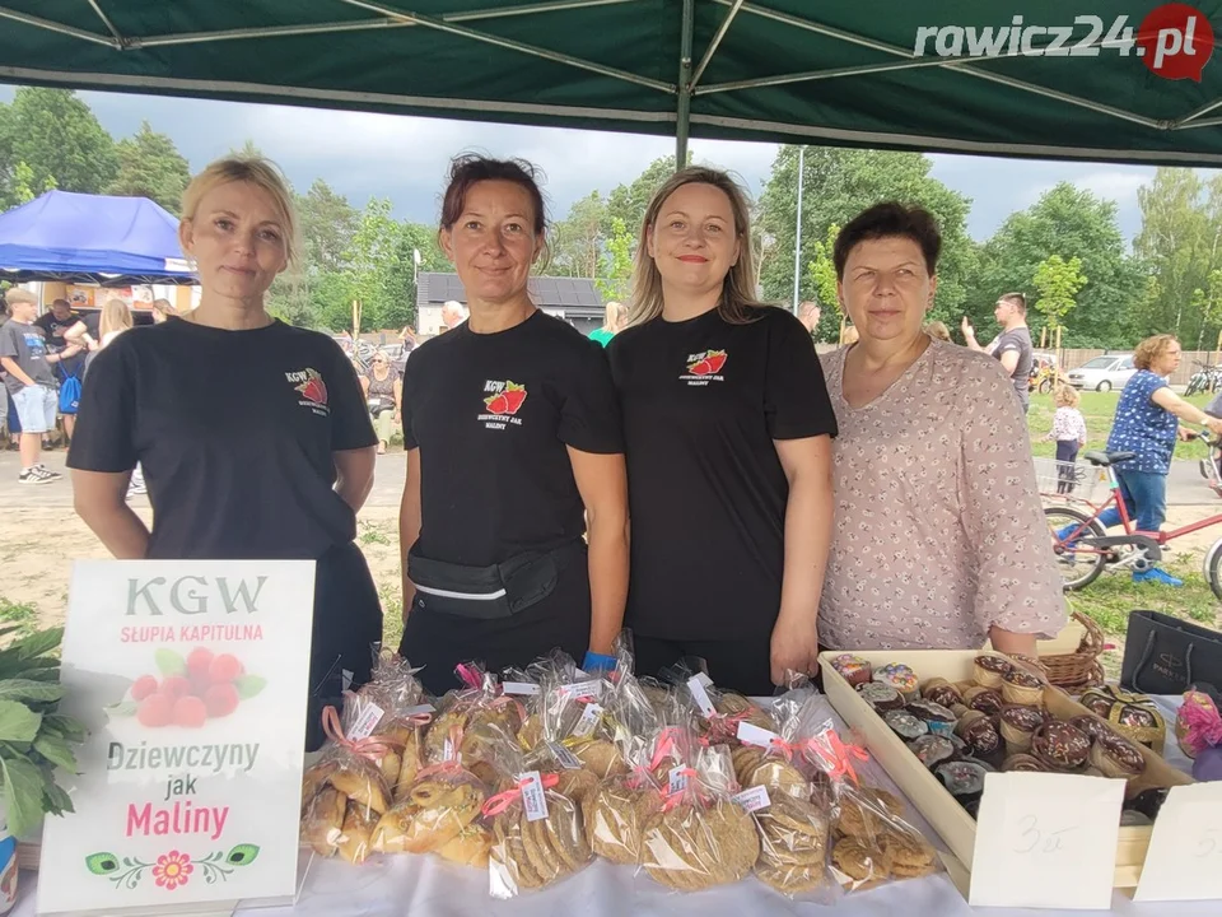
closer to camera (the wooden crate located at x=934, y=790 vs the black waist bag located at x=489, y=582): the wooden crate
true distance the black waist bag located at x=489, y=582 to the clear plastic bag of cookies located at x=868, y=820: 68 centimeters
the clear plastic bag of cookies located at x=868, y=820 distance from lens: 96 centimeters
